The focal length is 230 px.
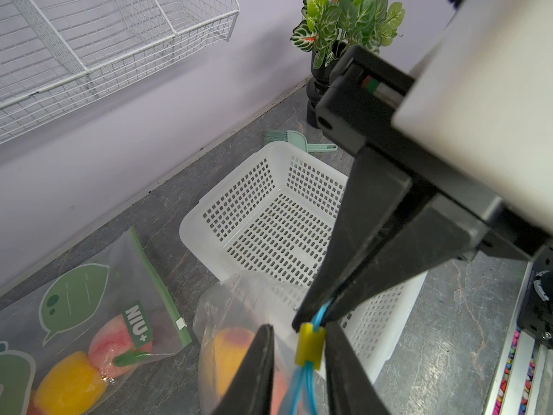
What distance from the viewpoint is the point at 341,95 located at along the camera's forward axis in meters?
0.079

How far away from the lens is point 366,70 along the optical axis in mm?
77

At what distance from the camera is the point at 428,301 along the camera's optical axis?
0.403 m

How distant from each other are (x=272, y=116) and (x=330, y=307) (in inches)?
25.90

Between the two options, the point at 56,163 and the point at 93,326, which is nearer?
the point at 93,326

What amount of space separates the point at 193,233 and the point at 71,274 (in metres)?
0.224

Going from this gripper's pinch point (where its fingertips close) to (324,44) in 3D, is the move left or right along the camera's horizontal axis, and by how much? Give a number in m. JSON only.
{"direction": "right", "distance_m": 0.084}

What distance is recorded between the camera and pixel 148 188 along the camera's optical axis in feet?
1.852

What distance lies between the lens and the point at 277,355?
29.8cm

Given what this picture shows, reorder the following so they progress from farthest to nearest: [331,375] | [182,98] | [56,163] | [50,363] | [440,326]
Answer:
[182,98]
[56,163]
[440,326]
[50,363]
[331,375]

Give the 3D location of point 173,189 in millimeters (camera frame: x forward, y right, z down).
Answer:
(558, -235, -39)

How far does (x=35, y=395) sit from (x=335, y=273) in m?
0.440

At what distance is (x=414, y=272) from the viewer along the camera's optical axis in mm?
77

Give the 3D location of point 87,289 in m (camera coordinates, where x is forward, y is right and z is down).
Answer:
(0.409, -0.305, 0.126)

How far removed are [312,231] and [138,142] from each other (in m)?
0.412

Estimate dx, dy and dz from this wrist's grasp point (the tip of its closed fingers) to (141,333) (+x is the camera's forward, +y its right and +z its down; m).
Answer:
(0.257, -0.199, 0.119)

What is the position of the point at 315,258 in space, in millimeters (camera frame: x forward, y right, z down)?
(448, 77, 93)

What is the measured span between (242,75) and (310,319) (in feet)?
2.102

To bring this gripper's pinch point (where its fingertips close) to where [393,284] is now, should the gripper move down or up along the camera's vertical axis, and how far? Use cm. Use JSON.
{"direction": "up", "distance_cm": 2.3}

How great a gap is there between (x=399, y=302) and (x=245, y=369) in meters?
0.310

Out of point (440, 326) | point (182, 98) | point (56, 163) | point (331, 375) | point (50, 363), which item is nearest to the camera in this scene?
point (331, 375)

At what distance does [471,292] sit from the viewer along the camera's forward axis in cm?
40.5

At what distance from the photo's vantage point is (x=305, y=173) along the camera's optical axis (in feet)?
1.537

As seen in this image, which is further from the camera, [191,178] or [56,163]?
[191,178]

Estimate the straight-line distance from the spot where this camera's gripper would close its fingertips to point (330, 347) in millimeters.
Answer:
19

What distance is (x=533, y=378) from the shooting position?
341 millimetres

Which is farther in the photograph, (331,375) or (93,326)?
(93,326)
